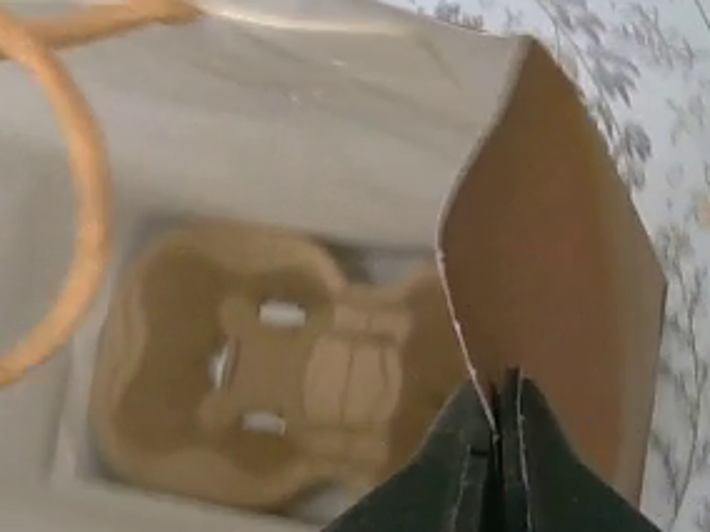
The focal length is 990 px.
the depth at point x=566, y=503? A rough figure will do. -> 9 centimeters
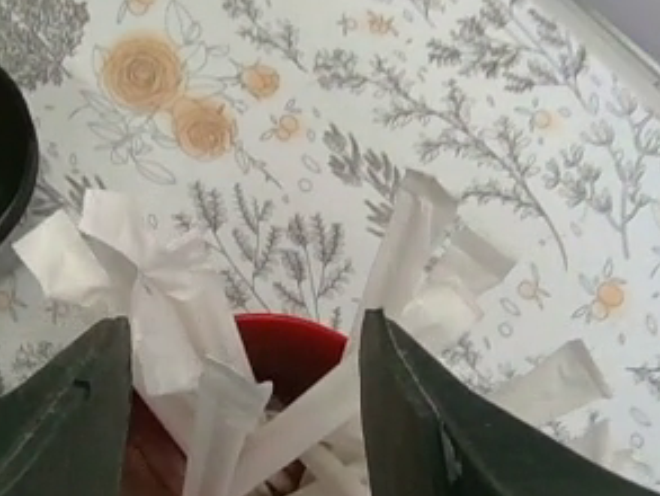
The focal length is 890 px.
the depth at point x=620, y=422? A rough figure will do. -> 43 centimeters
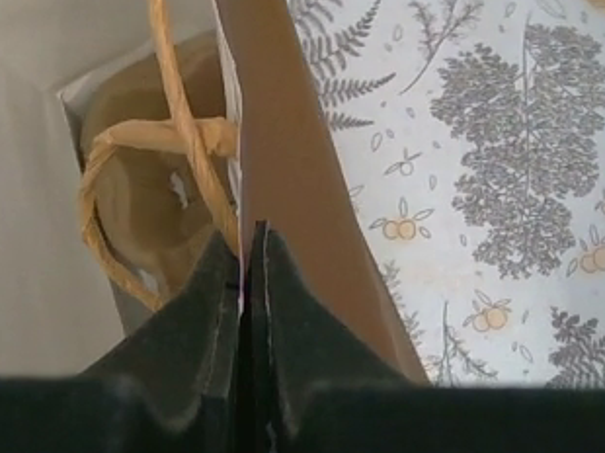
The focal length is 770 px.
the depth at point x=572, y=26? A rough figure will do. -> 40 centimeters
